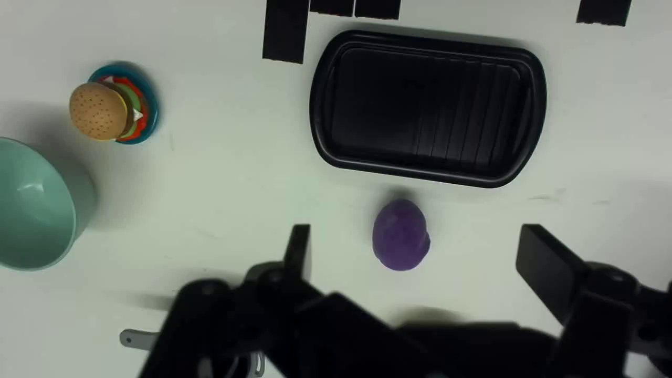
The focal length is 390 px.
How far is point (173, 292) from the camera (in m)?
0.58
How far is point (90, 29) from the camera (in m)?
0.48
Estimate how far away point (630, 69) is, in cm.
42.4
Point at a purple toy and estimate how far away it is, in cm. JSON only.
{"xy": [401, 235], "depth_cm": 44.6}
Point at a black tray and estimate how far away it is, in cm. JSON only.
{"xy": [534, 105], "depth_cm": 42.5}
